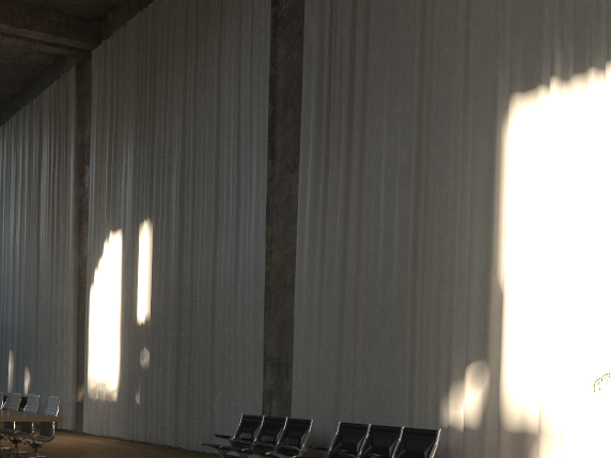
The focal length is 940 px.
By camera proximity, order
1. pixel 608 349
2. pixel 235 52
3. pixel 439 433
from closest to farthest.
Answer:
pixel 608 349 → pixel 439 433 → pixel 235 52

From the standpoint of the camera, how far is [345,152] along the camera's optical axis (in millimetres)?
13123

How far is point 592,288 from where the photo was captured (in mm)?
9467

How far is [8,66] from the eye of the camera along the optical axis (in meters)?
25.1

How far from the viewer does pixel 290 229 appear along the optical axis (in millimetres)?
14459

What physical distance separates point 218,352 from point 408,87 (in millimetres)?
5753

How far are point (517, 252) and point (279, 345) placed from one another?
505 centimetres

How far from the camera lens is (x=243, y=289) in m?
15.1

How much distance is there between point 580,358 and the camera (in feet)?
30.7

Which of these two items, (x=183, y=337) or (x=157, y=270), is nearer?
(x=183, y=337)

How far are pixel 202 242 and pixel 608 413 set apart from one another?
29.3 feet

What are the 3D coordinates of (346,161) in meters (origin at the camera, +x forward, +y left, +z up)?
(13.11, -0.54, 0.88)

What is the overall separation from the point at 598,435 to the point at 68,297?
50.7ft

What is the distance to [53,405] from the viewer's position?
1276 cm

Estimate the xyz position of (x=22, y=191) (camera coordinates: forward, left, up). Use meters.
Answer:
(25.62, 7.67, 1.03)

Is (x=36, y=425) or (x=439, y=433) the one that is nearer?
(x=439, y=433)

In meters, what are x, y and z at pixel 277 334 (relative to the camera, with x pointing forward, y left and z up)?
(14.43, 0.43, -1.61)

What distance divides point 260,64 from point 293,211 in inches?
100

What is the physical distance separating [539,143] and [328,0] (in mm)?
4786

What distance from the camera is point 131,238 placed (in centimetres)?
1899

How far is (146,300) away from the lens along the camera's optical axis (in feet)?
59.5

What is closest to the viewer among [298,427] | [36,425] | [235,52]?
[298,427]

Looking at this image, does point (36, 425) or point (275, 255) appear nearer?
point (275, 255)
